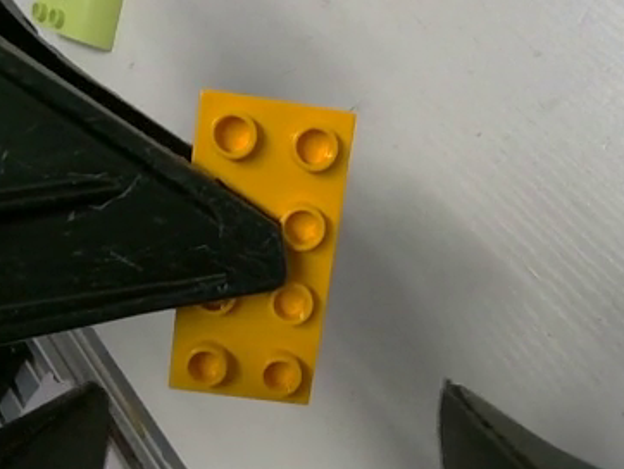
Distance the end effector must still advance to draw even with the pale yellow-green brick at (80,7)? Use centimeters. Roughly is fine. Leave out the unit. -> 27
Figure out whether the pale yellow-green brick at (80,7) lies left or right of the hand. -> left
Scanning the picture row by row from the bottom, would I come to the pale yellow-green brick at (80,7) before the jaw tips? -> no
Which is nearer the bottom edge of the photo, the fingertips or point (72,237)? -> the fingertips
